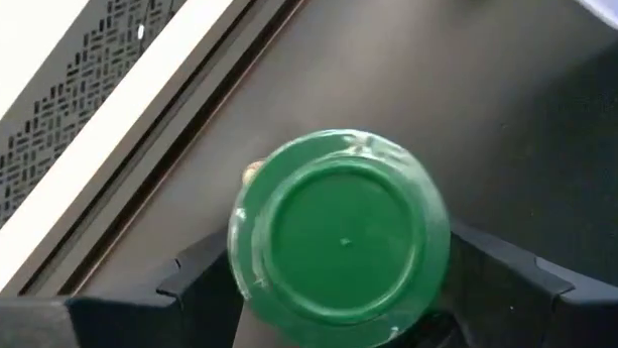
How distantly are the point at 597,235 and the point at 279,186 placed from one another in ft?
0.717

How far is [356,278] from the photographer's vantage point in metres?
0.064

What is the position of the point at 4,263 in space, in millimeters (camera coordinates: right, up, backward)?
(-131, -39, -140)

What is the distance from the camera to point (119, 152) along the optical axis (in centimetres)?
14.3

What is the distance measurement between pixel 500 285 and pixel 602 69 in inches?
7.86

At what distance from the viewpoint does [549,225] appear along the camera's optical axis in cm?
18.7

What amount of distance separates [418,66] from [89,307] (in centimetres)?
18.4

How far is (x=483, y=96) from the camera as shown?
185mm

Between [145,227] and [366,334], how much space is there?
13.7cm

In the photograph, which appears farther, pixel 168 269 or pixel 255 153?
pixel 255 153

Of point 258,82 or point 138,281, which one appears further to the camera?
point 258,82

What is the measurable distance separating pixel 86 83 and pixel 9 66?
0.095 m

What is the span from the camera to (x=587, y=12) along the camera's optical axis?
0.628ft

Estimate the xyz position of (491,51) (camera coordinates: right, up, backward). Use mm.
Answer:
(105, 70, -186)

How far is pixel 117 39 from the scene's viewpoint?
1.339 ft

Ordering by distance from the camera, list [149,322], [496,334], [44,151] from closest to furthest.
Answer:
[149,322], [496,334], [44,151]

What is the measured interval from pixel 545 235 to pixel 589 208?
32 millimetres

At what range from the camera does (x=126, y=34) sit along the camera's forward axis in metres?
0.408

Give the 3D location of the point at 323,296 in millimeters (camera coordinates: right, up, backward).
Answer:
(3, -24, -64)

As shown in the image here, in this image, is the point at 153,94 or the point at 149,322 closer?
the point at 149,322

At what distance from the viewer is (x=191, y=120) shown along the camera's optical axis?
15.0cm

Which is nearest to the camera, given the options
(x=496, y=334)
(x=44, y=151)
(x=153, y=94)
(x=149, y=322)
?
(x=149, y=322)

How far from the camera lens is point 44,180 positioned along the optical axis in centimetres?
15.1
